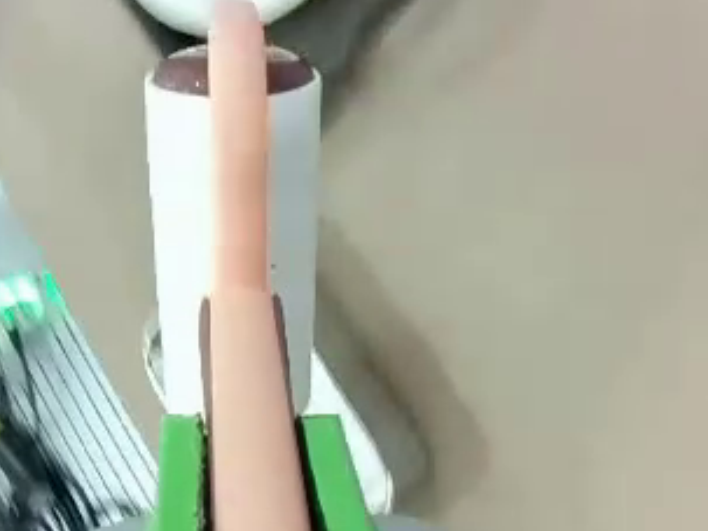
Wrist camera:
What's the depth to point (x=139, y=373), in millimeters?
635 millimeters

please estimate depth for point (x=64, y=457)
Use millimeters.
976 millimeters

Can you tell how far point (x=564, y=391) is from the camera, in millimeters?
432 millimeters

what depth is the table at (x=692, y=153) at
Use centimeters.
37.3 centimeters

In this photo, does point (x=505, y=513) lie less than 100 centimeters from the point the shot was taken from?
yes

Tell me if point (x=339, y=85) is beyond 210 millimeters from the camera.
yes

